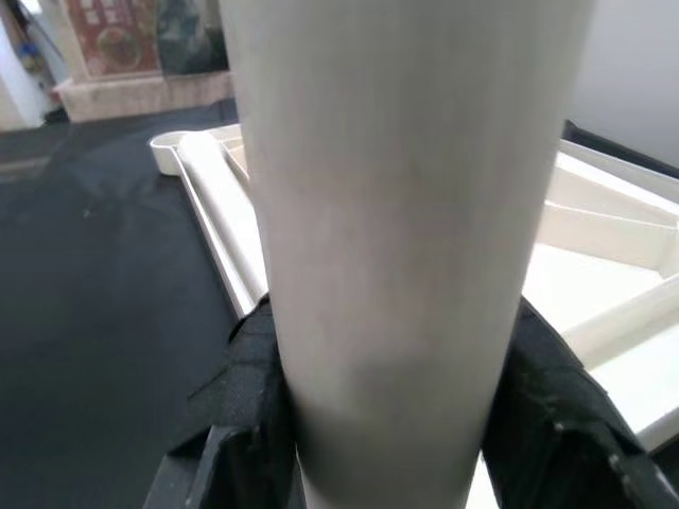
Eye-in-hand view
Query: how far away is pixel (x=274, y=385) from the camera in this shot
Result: About 2.5 in from the camera.
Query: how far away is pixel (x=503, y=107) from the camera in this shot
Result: About 1.9 in from the camera.
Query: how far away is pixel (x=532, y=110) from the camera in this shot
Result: About 2.0 in from the camera.
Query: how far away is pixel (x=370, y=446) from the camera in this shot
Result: About 2.5 in from the camera.
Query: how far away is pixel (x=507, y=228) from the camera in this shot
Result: About 2.1 in from the camera.
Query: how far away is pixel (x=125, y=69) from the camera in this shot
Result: About 34.8 in from the camera.
